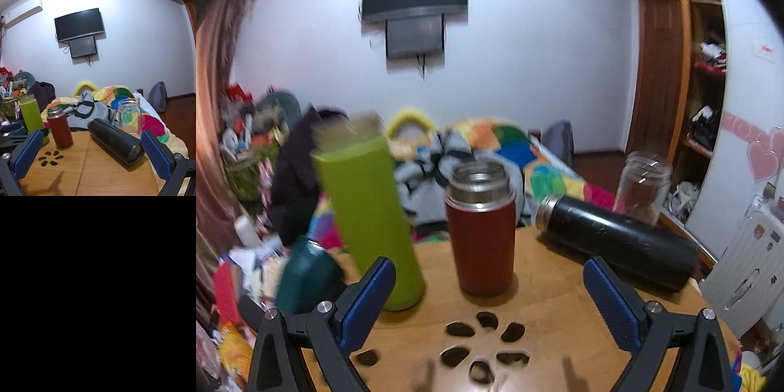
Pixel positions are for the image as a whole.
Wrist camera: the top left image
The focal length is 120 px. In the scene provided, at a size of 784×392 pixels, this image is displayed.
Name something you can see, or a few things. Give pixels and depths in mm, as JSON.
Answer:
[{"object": "black flask", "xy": [115, 141], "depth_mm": 261}]

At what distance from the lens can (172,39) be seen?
61.49 inches

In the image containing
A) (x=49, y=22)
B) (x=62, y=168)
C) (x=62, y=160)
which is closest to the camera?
(x=62, y=168)

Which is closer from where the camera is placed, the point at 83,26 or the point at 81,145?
the point at 81,145

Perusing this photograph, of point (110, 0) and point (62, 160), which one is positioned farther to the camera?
point (110, 0)

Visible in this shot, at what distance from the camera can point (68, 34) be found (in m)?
1.582

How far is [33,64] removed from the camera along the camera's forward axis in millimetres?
1793

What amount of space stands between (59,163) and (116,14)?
6.515ft

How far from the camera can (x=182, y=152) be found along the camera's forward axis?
0.313m

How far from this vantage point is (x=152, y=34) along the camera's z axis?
1.570 metres

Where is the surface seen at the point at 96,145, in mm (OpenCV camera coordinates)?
(-4, 145, 339)

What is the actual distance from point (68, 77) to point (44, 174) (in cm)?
175.5

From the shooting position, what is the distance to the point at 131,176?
20.5 cm

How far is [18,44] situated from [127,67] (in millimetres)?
2033

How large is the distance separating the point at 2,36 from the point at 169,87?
3486mm

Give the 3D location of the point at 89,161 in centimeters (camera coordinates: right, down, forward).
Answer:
(-1.9, 16.5, 26.9)

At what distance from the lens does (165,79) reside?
5.877 ft

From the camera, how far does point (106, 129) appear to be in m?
0.309
